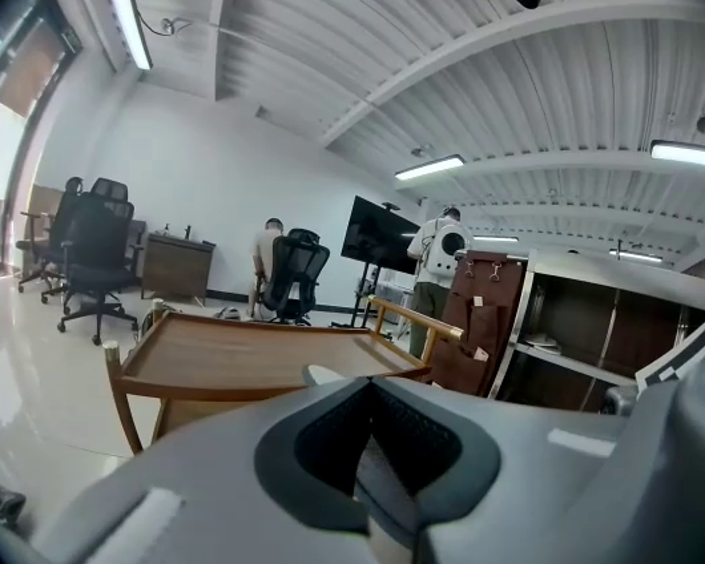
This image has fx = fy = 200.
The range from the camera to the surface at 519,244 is 13 feet.
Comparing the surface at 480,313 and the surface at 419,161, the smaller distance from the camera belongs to the surface at 480,313.
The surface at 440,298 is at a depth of 5 feet.
